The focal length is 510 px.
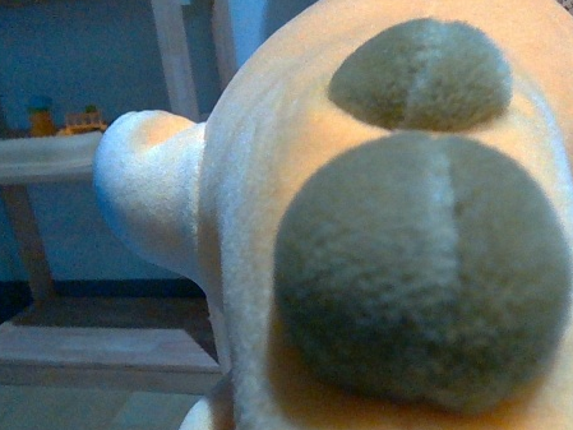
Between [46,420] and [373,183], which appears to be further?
[46,420]

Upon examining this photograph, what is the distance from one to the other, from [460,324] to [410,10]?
0.09 m

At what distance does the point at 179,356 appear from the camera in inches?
38.55

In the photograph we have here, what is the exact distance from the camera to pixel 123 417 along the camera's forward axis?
93.1 cm

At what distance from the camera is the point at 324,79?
71mm

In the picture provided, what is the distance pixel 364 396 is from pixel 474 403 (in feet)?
0.04

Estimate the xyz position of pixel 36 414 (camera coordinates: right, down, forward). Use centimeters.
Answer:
(-47.5, 38.0, 98.1)

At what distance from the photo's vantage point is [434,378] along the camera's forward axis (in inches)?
1.84

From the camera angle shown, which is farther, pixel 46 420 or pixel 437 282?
pixel 46 420

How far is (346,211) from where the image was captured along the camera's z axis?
0.163ft

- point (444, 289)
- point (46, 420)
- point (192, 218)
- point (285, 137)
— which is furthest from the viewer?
point (46, 420)

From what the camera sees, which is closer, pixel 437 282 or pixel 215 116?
pixel 437 282

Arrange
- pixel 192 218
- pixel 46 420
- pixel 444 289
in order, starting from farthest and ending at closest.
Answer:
pixel 46 420 → pixel 192 218 → pixel 444 289

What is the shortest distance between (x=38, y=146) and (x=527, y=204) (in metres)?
1.00

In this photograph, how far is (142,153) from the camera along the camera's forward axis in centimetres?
13.1

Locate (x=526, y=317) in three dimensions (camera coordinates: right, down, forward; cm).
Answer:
(2.3, 1.0, 4.6)

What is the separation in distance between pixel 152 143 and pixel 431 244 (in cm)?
10.1

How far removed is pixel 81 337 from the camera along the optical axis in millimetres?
1099

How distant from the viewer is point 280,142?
6.9 centimetres

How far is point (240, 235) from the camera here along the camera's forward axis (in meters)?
0.07

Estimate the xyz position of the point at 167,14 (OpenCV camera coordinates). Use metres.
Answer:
(-0.163, -0.277, 0.738)
